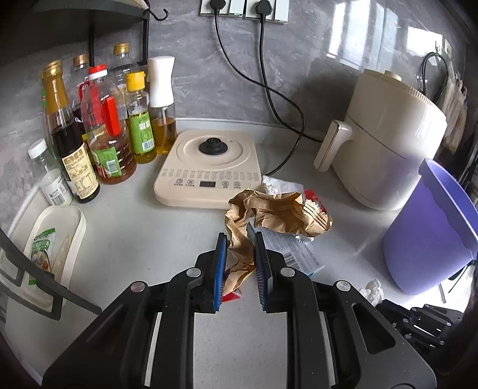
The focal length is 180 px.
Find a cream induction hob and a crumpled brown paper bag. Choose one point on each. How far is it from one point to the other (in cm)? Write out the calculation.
Cream induction hob: at (209, 167), depth ≈ 30.5 cm
Crumpled brown paper bag: at (277, 215), depth ≈ 12.3 cm
Difference in the image plane ≈ 9.5 cm
Depth difference = 30.5 − 12.3 = 18.2 cm
Distance = √(difference in the image plane² + depth difference²) = √(9.5² + 18.2²) = 20.5 cm
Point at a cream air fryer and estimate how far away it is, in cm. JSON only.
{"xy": [385, 140], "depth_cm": 22.4}
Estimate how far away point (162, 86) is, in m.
0.28
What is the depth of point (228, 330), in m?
0.15
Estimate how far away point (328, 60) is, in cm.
29.9
